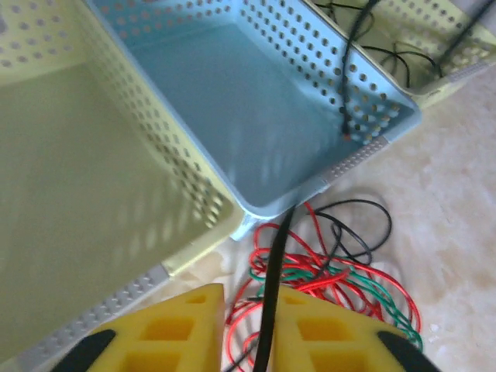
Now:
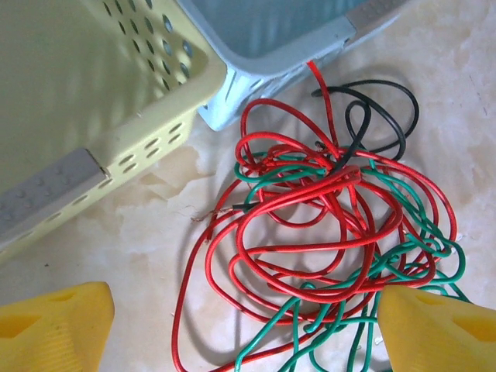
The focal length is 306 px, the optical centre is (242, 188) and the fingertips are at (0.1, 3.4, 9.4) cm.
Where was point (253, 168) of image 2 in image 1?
[262, 270]
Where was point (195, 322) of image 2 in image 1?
out of view
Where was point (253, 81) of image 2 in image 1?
[261, 219]
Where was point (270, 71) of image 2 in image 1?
[272, 214]
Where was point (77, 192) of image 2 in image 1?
[154, 290]
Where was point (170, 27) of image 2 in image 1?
[209, 183]
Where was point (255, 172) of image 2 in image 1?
[263, 273]
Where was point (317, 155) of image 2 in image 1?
[305, 264]
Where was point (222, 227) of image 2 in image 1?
[238, 315]
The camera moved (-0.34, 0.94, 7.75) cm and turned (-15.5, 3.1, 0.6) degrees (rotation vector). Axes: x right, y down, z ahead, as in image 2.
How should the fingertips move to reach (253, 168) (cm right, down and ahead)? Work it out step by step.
Match in image 1: (262, 270)
Lens distortion: small
Without the rotation = (262, 270) rotated by (15.5, -3.1, -0.6) degrees = (245, 185)
Parallax in y = 185 - 168 = 17 px
Pixels from centre = 185 - 188 = -3 px
Depth = (focal length * move down - pixels from centre * move ahead) / parallax = (306 * 0.94 - (-3) * 7.75) / 17 = (287.64 - (-23.25)) / 17 = 310.89 / 17 = 18.3 cm
Right of the camera = (x - centre x) * depth / focal length = (253 - 242) * 18.3 / 306 = 0.7 cm
Down from the camera = (y - centre y) * depth / focal length = (168 - 188) * 18.3 / 306 = -1.2 cm
Offset = (right, down, depth) - fingertips = (0.7, -1.2, 18.3) - (0.1, 3.4, 9.4) = (0.6, -4.6, 8.9) cm
Would closing now pinch that exact spot? no
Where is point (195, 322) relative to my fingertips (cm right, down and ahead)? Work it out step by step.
Match in image 1: out of view, so can't triangulate
Depth by eye ~ 17.4 cm
Right of the camera = (x - centre x) * depth / focal length = (195 - 242) * 17.4 / 306 = -2.7 cm
Down from the camera = (y - centre y) * depth / focal length = (322 - 188) * 17.4 / 306 = 7.6 cm
Offset = (right, down, depth) - fingertips = (-2.7, 7.6, 17.4) - (0.1, 3.4, 9.4) = (-2.8, 4.2, 8.0) cm
Would closing now pinch that exact spot? no
